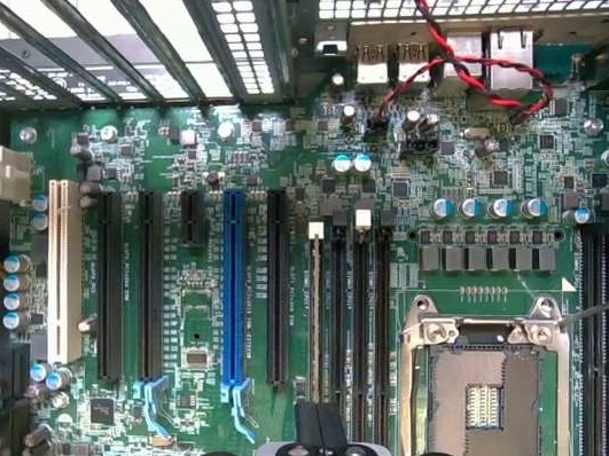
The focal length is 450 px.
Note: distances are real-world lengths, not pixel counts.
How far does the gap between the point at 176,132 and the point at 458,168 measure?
136 millimetres

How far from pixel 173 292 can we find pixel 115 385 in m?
0.055

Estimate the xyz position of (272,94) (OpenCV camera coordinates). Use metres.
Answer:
(-0.015, -0.061, 0.208)

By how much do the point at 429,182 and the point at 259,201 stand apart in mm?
81

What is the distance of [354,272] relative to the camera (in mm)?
210

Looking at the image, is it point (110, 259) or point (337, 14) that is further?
point (110, 259)

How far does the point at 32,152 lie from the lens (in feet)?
0.722

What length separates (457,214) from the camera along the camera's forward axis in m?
0.215

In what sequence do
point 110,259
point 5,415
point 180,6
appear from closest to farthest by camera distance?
point 180,6 < point 5,415 < point 110,259

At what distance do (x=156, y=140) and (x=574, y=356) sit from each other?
223mm

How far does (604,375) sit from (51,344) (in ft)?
0.838

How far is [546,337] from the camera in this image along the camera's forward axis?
0.675 feet

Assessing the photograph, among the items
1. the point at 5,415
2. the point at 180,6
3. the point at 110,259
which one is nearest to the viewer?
the point at 180,6

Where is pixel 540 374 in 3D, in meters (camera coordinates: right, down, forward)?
(0.108, 0.067, 0.208)

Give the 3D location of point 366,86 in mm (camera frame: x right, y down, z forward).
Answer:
(28, -64, 208)

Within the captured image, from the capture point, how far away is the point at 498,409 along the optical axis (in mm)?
210

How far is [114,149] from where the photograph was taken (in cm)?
22.1

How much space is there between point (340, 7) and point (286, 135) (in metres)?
0.064

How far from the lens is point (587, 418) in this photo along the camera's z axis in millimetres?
208

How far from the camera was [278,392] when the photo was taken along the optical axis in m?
0.212

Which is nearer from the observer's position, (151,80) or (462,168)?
(151,80)

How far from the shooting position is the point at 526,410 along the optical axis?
0.682 ft
